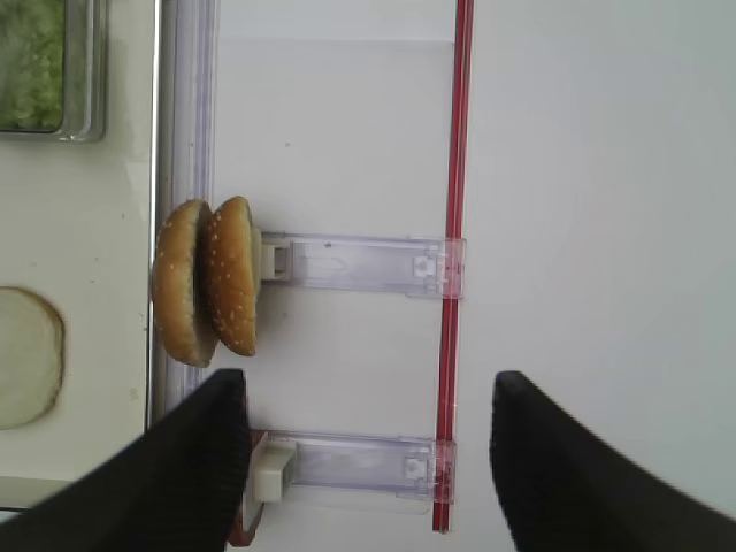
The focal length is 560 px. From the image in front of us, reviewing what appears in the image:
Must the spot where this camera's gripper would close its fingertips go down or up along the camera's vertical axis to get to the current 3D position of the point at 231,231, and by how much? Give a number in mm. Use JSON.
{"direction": "up", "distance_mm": 47}

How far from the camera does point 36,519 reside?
6.7 centimetres

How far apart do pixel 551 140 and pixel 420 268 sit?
0.115 m

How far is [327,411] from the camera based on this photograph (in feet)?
1.197

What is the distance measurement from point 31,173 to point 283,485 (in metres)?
0.257

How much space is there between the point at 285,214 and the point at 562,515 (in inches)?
11.83

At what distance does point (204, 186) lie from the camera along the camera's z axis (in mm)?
365

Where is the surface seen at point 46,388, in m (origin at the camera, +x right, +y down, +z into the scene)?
(-0.207, 0.083, 0.361)

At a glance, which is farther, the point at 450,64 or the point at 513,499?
the point at 450,64

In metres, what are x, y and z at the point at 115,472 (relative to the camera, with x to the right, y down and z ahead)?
(-0.036, 0.030, 0.079)

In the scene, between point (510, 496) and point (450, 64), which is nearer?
point (510, 496)

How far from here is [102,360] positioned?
37.0 centimetres

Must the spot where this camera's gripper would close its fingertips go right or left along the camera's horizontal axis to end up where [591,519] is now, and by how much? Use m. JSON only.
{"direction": "right", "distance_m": 0.028}

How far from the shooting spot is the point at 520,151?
355mm

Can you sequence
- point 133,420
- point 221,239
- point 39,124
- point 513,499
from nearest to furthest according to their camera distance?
point 513,499
point 221,239
point 39,124
point 133,420

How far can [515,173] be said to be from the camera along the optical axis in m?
0.355

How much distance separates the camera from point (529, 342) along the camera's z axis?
357 millimetres

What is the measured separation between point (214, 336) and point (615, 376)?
0.247 meters

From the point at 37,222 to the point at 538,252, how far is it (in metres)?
0.325

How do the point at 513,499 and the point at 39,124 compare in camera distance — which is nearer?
the point at 513,499

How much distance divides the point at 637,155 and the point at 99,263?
350 millimetres

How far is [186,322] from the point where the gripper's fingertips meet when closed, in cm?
18.2

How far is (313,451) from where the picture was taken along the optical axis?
36.6 centimetres

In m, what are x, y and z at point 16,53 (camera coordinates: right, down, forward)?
(-0.216, -0.125, 0.344)

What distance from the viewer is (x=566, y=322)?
1.168 feet

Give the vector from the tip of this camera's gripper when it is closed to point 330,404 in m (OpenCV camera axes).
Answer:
(-0.026, 0.062, 0.245)

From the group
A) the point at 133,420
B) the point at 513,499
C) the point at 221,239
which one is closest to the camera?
the point at 513,499
